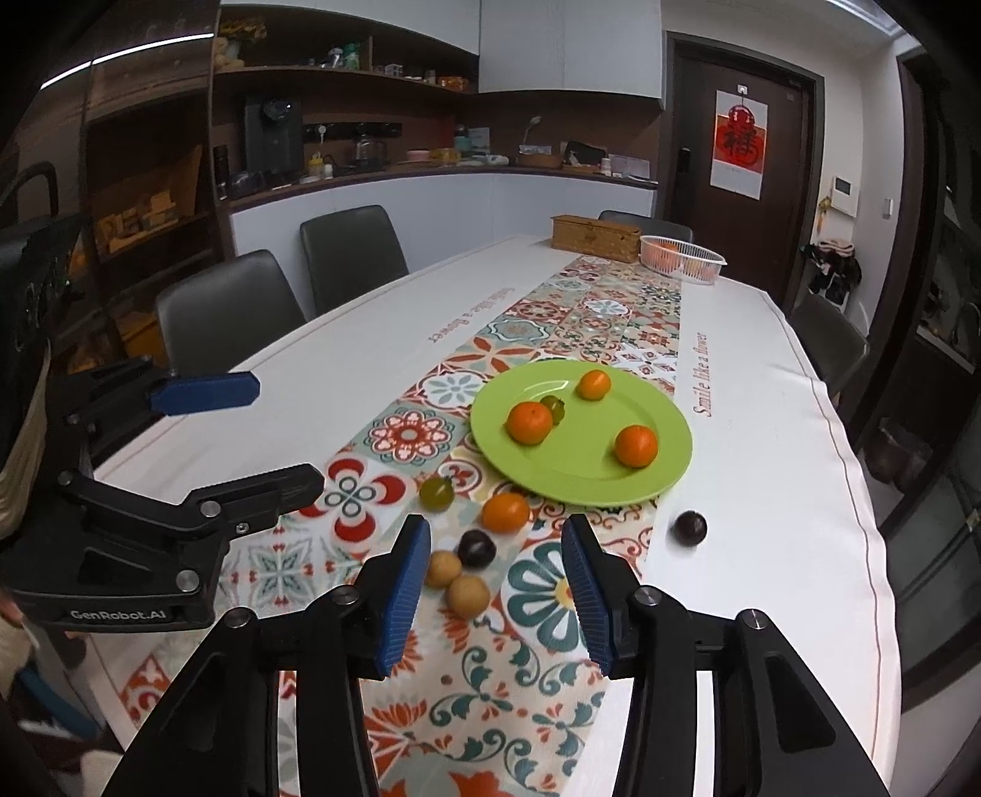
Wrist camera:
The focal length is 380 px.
[request] The green plate or the white basket: which one is nearer the camera?
a) the white basket
b) the green plate
[reply] b
[request] How much jaw opening does the dark fruit @ column 475, row 549 require?
a) 54 mm
b) 26 mm
[reply] b
[request] I'm trying to tell which is farther from the camera, the dark fruit @ column 475, row 549 or the orange @ column 635, row 446.
a) the orange
b) the dark fruit
[reply] a
